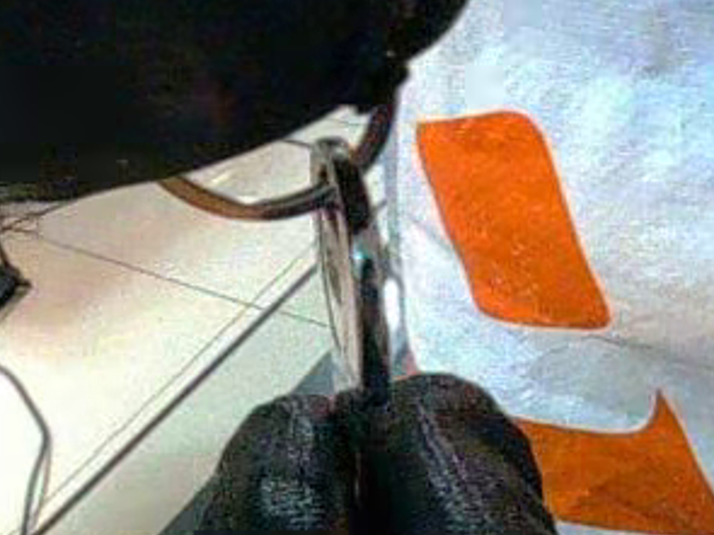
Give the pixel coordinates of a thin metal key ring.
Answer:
(352,252)

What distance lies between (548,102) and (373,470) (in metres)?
0.166

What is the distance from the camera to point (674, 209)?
0.713ft

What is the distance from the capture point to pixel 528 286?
0.252 metres

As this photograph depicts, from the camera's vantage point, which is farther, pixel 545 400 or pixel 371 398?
pixel 545 400

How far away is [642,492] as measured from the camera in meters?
0.256

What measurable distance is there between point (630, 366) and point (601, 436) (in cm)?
2.5

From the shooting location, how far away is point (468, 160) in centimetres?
25.5

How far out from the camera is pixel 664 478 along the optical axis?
0.819 feet

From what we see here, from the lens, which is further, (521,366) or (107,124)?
(521,366)

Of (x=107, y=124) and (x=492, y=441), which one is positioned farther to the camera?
(x=492, y=441)

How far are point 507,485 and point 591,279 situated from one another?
6.63 inches

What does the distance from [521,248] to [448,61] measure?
0.163 feet

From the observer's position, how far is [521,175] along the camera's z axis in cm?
24.3

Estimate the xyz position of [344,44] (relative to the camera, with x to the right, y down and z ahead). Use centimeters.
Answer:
(-0.1, -1.4, 6.4)

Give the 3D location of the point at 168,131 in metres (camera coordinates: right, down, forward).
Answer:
(-0.012, -0.009, 0.063)

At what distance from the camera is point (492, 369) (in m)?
0.270

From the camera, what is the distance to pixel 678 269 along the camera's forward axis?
222 mm
